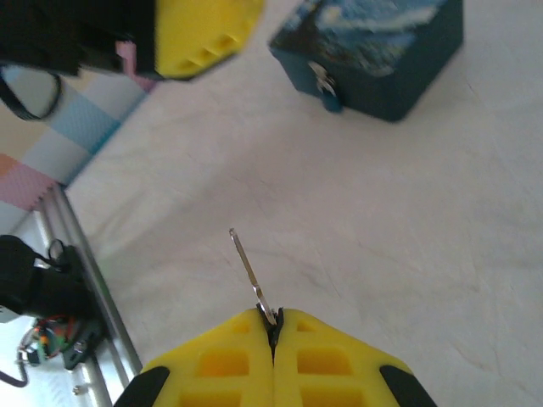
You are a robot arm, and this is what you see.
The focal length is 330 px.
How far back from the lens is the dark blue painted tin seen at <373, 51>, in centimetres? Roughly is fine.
Approximately 31 centimetres.
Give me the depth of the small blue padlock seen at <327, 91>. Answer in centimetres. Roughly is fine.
Maybe 38 centimetres.
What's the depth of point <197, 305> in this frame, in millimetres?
Looks like 371 millimetres.
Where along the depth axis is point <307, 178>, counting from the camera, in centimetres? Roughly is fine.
38 centimetres.
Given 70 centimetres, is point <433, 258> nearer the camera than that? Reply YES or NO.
YES
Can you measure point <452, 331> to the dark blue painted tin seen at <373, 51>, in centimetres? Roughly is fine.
I'd say 25 centimetres.
